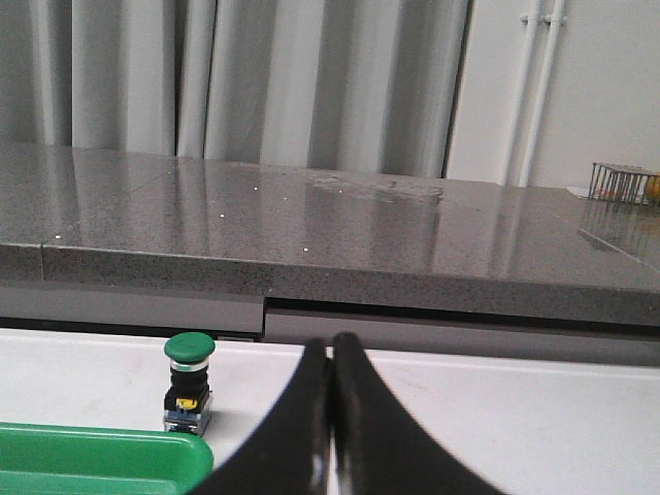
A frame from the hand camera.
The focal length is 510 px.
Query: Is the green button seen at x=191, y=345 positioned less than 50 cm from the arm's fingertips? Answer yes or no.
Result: Yes.
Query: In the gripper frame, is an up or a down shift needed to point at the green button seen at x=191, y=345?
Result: Down.
